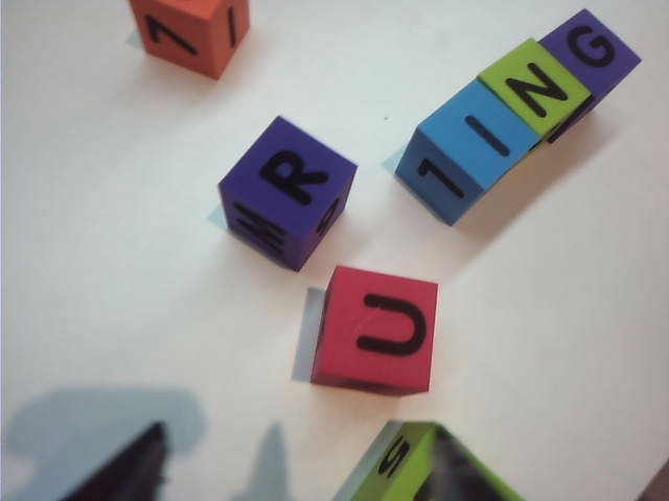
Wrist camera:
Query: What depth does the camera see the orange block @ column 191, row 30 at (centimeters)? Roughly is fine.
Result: 27
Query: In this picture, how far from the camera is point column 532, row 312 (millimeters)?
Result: 284
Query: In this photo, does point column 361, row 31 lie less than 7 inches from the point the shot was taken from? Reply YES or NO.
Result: NO
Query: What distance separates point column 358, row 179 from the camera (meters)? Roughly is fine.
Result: 0.30
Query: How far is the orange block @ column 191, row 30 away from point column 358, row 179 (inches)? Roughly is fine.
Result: 5
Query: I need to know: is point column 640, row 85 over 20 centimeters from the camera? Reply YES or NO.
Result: YES
